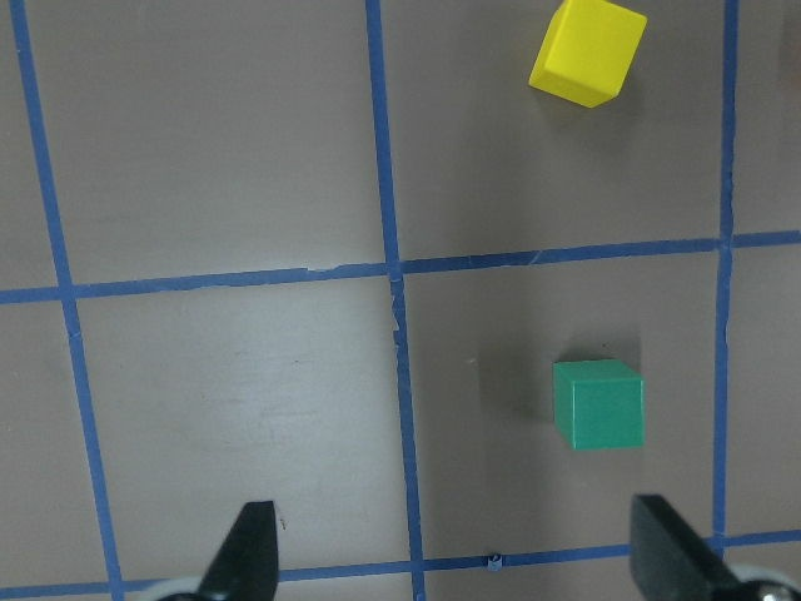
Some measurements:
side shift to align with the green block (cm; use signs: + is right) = +12
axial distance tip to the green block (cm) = 23
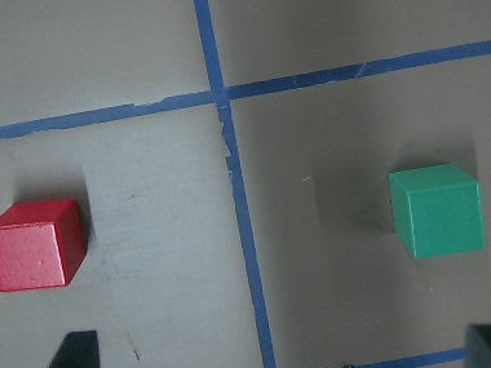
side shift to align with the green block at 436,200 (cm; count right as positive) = +12
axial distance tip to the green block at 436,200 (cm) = 24
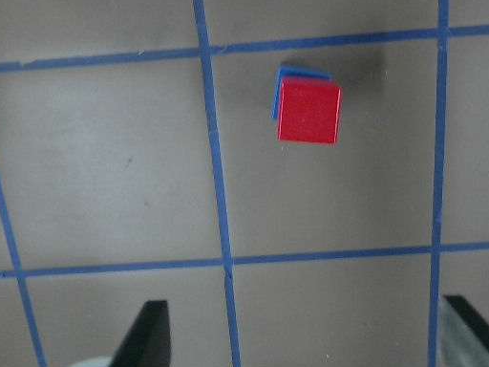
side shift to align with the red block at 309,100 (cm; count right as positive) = +2
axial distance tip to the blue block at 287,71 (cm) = 26
